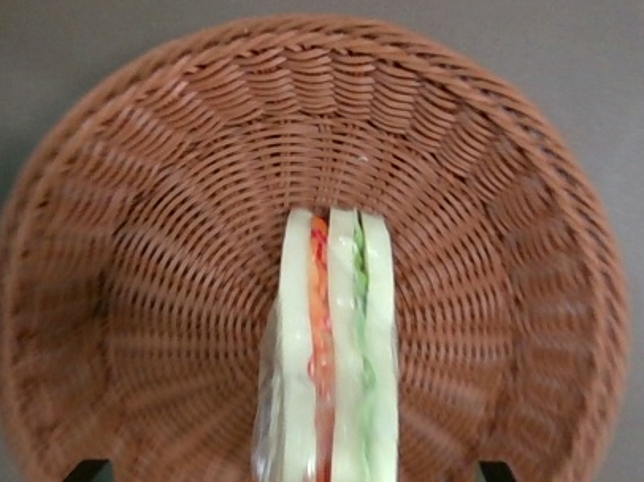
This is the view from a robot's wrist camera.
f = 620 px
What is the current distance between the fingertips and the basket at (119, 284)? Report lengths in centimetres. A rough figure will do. Around 19 cm.
